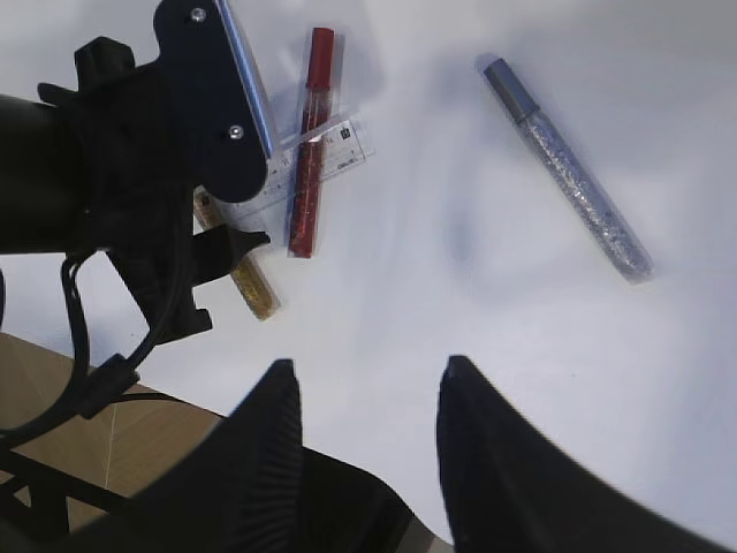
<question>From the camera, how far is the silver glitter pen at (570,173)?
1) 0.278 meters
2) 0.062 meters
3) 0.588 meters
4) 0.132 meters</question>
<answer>1</answer>
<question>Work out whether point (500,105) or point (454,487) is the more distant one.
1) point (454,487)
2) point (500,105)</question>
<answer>2</answer>
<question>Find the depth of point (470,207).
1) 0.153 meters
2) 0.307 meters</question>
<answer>2</answer>
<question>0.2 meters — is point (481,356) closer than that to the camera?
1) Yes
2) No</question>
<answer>2</answer>
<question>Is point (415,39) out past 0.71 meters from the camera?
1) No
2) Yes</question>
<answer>1</answer>
